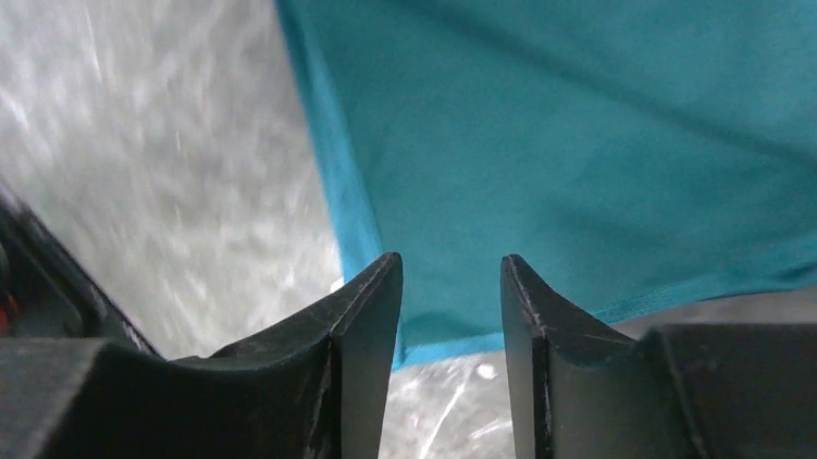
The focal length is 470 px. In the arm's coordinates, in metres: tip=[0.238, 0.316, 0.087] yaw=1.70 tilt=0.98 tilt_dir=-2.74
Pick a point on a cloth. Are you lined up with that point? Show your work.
Cloth: at (588, 108)
Going straight down, the gripper lands at: (516, 253)
Error right in the image ≈ 0.034 m
Error up in the image ≈ 0.064 m
Image right, in the arm's axes = (cos(yaw), sin(yaw)) = (cos(1.70), sin(1.70)) = (-0.129, 0.992)
Image up, in the arm's axes = (-sin(yaw), cos(yaw)) = (-0.992, -0.129)
Move = error right × image right + error up × image up = 0.034 × (-0.129, 0.992) + 0.064 × (-0.992, -0.129) = (-0.068, 0.025) m
Target = tip + move = (0.238, 0.316) + (-0.068, 0.025) = (0.170, 0.341) m
Length of the move = √((-0.068)² + 0.025²) = 0.072 m
Lined up (within 0.02 m)? 0.072 ≥ 0.02, so no
